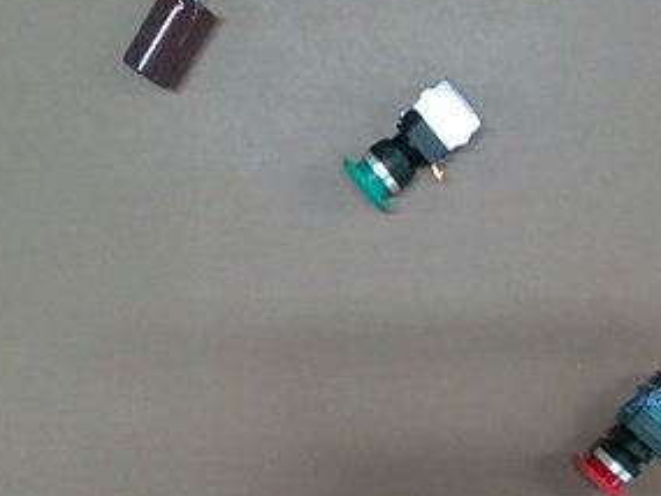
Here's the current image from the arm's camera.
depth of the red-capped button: 51.0 centimetres.
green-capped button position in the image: (411, 154)
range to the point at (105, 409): 57.2 centimetres.
